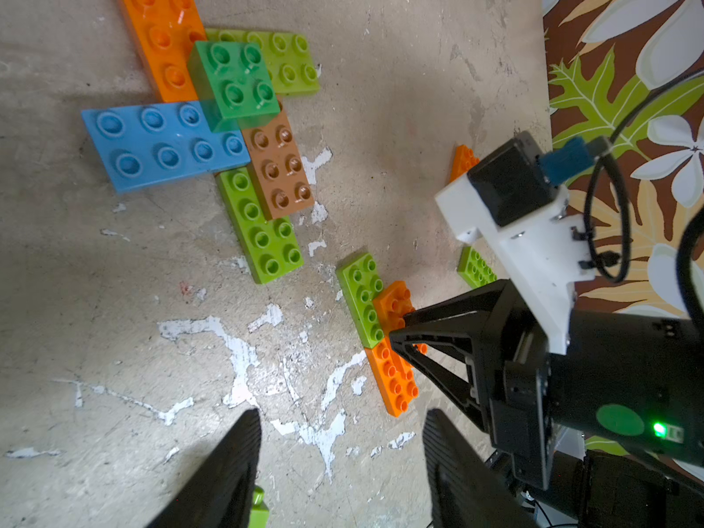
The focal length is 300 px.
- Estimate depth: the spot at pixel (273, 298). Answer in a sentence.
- It's roughly 7.4 inches from the lens.
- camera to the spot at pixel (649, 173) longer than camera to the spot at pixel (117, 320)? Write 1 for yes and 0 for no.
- 1
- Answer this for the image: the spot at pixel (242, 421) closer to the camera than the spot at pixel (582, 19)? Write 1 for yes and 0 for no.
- 1
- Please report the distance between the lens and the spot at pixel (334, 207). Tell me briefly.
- Roughly 8.7 inches.
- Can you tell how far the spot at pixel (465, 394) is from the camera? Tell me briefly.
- Close to 7.4 inches.
